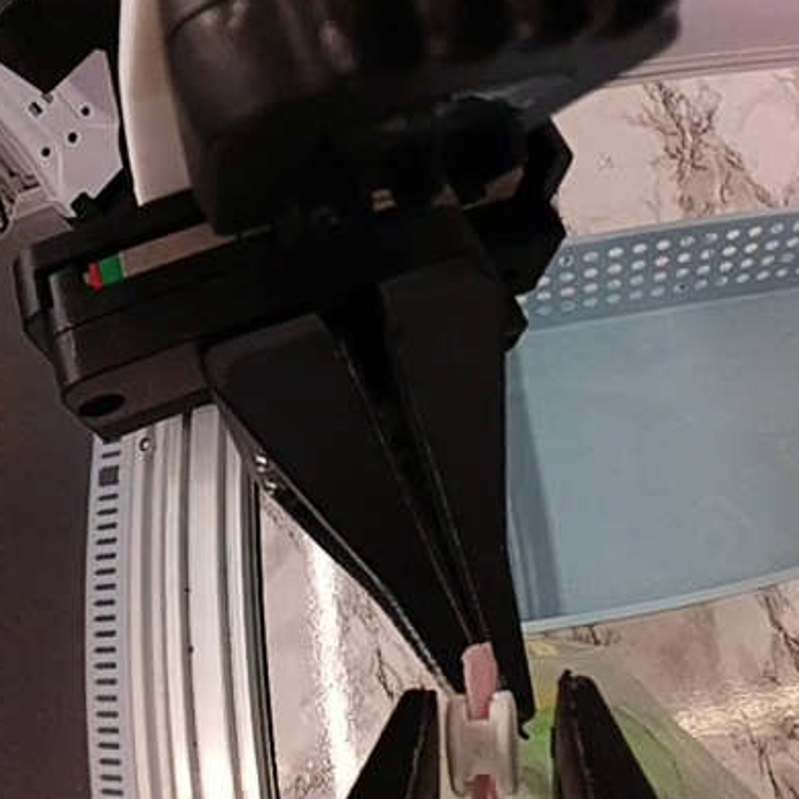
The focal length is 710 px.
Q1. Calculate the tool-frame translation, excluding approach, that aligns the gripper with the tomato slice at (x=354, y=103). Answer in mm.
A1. No tomato slice in view.

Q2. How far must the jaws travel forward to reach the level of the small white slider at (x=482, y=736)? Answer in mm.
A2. 6 millimetres.

